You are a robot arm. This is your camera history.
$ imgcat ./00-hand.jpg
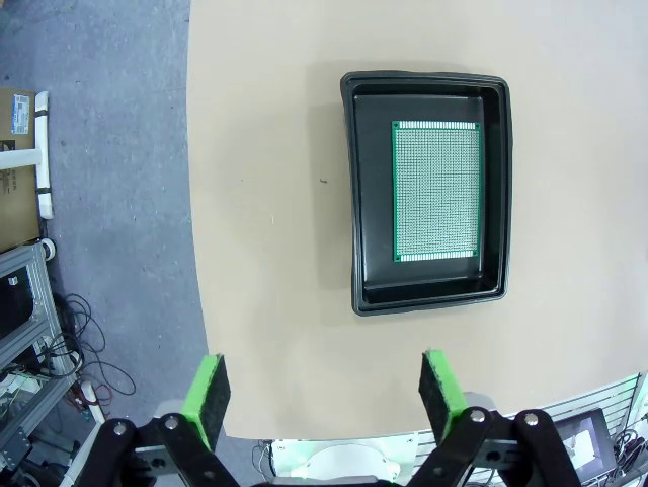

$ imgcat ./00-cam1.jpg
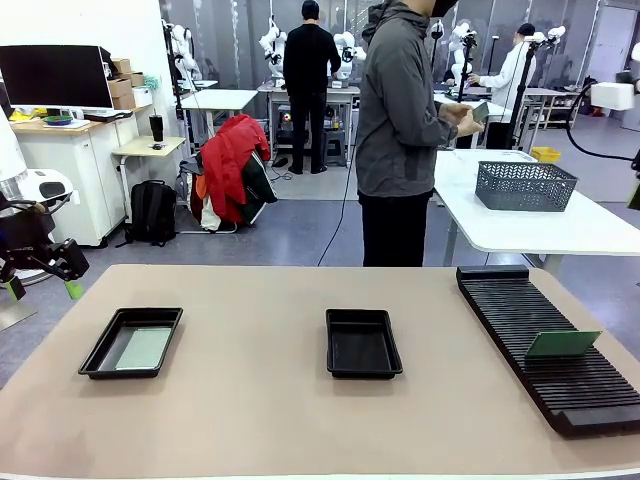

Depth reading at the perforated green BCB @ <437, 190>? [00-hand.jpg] approximately 29.9 centimetres
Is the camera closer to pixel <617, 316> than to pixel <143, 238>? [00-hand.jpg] yes
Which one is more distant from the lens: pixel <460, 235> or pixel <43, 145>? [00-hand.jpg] pixel <43, 145>
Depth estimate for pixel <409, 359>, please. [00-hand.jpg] approximately 34.3 centimetres
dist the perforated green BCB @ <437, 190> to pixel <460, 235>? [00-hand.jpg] approximately 4.5 centimetres
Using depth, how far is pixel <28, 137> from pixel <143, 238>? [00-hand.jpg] approximately 61.8 centimetres
